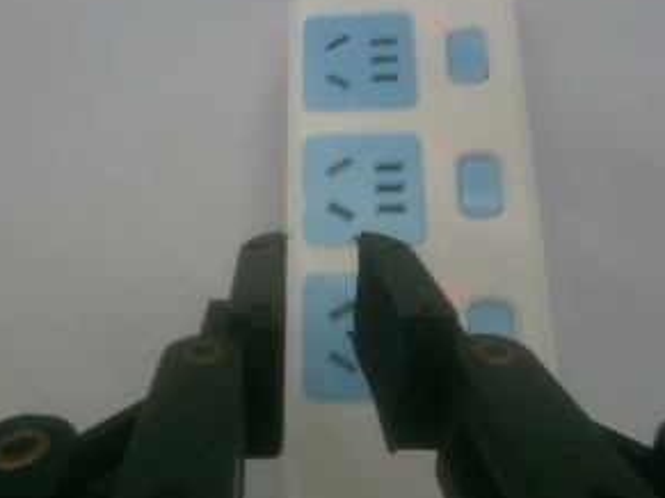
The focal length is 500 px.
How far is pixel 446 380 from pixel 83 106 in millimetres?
175

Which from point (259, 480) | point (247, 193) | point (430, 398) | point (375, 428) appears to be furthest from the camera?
point (247, 193)

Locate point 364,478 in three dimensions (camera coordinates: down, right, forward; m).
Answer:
(0.059, 0.008, 0.130)

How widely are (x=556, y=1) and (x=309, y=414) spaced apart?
17.5 cm

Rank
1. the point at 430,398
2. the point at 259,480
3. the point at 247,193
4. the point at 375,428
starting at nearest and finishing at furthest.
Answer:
the point at 430,398 < the point at 375,428 < the point at 259,480 < the point at 247,193

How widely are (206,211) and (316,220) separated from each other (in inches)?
2.02

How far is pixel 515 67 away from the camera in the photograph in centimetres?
15.6

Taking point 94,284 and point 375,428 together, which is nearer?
point 375,428

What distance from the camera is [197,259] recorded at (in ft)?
0.56

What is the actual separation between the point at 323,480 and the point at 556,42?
0.17m

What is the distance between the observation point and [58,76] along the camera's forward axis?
7.36 inches

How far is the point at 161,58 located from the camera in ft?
0.62

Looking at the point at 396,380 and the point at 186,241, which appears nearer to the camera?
the point at 396,380

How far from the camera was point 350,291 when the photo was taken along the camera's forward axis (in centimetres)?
14.0

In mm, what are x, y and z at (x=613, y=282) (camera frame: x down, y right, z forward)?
(11, 90, 171)

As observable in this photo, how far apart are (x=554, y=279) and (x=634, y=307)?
25 millimetres

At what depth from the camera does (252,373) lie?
76 mm

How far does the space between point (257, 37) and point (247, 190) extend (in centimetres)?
6.3

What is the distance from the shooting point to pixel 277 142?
0.594ft

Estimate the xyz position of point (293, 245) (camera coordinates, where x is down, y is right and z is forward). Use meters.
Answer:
(-0.001, -0.011, 0.142)

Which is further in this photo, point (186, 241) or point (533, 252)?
point (186, 241)

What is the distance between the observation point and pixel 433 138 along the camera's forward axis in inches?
5.91

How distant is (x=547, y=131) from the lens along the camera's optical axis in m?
0.18
